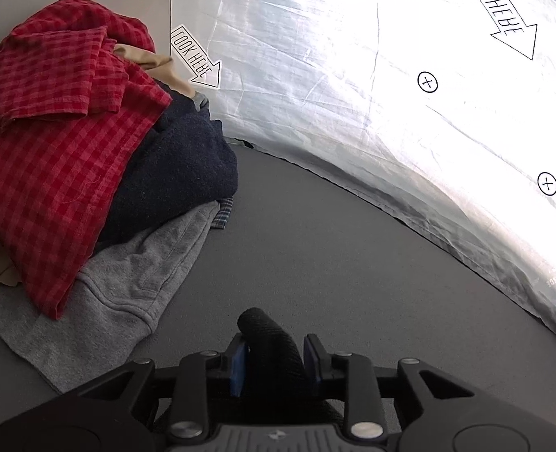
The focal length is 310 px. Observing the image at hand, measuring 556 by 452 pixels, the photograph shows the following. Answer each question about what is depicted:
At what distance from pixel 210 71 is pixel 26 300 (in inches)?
18.25

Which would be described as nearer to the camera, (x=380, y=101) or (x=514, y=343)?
(x=514, y=343)

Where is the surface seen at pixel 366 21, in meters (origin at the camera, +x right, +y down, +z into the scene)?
(0.117, -0.282, 0.335)

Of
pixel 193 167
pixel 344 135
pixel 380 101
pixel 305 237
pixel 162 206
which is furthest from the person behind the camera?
pixel 344 135

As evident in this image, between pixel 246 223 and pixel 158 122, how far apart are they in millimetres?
147

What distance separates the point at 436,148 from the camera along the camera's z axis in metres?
0.346

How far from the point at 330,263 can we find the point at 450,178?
20.3cm

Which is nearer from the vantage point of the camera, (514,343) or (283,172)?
(514,343)

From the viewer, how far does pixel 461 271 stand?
12.60 inches

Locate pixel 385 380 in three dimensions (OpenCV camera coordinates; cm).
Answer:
(3.5, 4.9, 8.5)

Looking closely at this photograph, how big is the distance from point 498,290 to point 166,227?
0.387 m

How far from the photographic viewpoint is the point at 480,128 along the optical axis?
29.0cm

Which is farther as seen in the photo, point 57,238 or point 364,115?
point 364,115

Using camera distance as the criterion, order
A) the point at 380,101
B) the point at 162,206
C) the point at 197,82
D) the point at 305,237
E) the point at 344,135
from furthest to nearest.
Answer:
the point at 197,82 → the point at 344,135 → the point at 380,101 → the point at 305,237 → the point at 162,206

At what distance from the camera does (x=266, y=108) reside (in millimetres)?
498

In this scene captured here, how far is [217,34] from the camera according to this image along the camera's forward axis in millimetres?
458

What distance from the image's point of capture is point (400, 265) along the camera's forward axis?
0.311 m

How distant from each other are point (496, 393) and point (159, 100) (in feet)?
1.379

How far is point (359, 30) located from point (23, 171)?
417 millimetres

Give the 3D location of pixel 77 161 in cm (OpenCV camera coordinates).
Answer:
(-16.2, -5.8, 20.8)

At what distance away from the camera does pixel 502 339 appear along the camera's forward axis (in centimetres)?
23.8

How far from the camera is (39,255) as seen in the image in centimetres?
17.7

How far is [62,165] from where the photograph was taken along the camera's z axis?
197 millimetres
